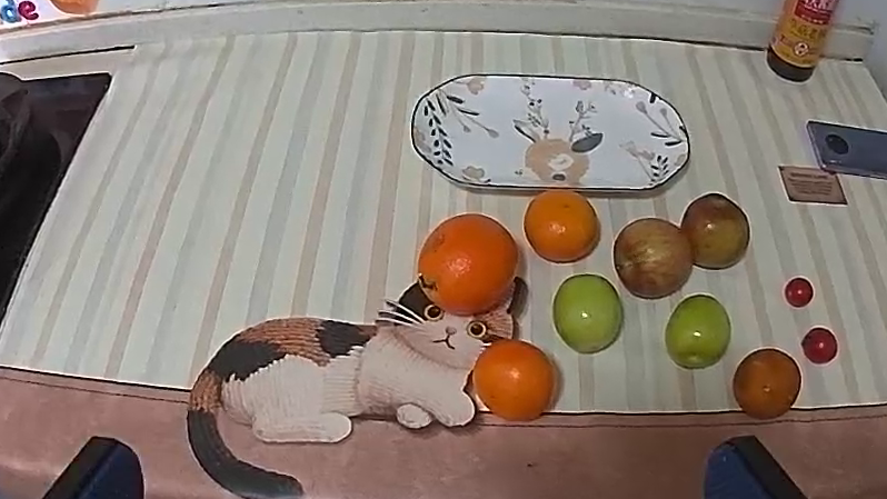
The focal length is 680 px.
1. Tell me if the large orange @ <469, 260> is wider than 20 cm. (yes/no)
No
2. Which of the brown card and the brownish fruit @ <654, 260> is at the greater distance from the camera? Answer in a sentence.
Of the brown card and the brownish fruit @ <654, 260>, the one sitting further away is the brown card.
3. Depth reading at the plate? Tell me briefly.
The plate lies at roughly 67.6 cm from the camera.
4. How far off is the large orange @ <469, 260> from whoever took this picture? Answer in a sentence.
In this image, the depth of the large orange @ <469, 260> is roughly 51.6 cm.
